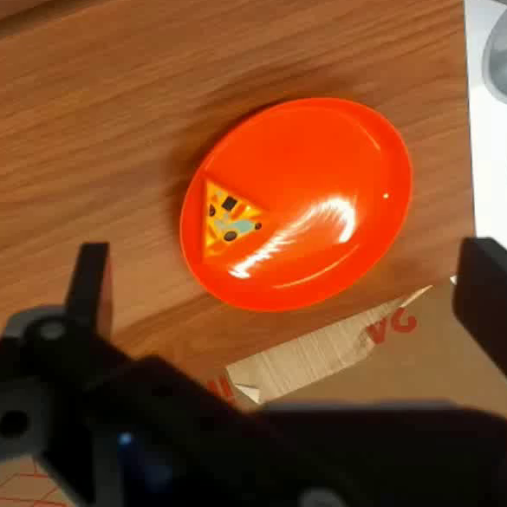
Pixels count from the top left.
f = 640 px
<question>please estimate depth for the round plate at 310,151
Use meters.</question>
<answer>The round plate at 310,151 sits about 0.486 meters away.</answer>
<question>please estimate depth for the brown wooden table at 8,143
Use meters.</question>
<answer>The brown wooden table at 8,143 sits about 0.429 meters away.</answer>
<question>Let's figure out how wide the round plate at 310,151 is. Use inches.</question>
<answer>It's about 7.5 inches across.</answer>
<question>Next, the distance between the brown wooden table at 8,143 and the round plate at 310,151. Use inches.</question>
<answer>approx 8.8 inches</answer>
